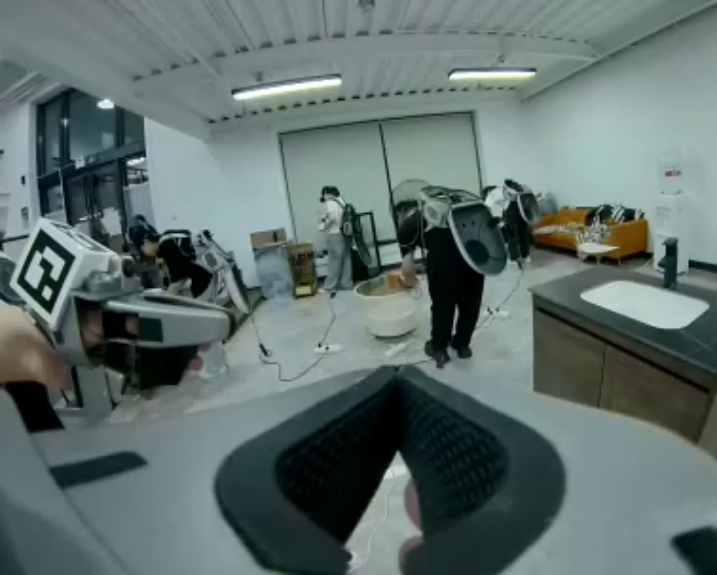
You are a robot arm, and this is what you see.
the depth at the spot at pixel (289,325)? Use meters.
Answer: 3.324m
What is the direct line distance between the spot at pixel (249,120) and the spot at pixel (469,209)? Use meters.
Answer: 4.286m
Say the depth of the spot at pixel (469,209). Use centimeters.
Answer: 152.9cm
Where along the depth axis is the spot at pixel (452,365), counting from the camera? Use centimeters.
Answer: 200.5cm
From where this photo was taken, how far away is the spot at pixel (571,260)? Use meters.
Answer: 3.282m
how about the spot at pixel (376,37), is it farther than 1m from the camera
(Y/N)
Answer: Y
